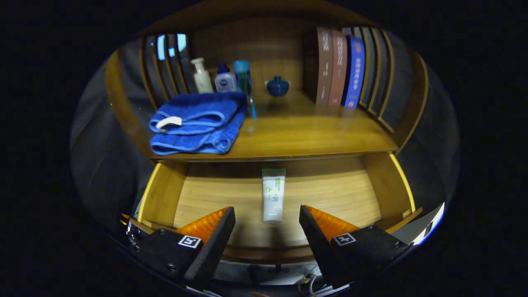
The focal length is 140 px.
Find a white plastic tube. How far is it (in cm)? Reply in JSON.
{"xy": [273, 195], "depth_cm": 25.5}
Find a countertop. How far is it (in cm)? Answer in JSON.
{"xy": [313, 132], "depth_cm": 23.3}
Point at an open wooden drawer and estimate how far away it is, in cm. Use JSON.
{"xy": [330, 194], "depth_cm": 25.3}
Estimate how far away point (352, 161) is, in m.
0.300
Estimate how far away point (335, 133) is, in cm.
22.7
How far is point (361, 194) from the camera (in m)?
0.239
